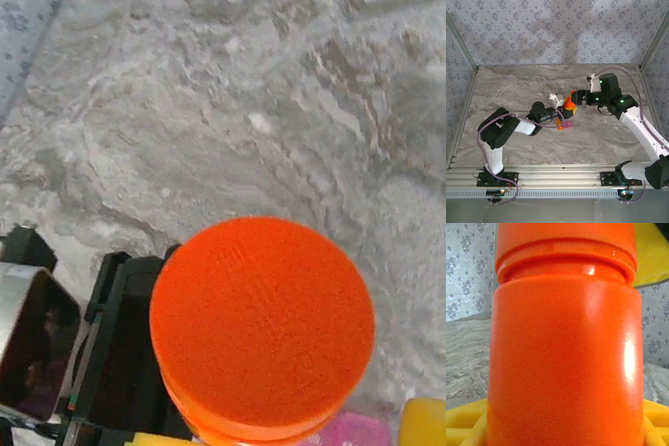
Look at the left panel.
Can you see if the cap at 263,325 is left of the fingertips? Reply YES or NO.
NO
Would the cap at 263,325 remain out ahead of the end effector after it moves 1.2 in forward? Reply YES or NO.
NO
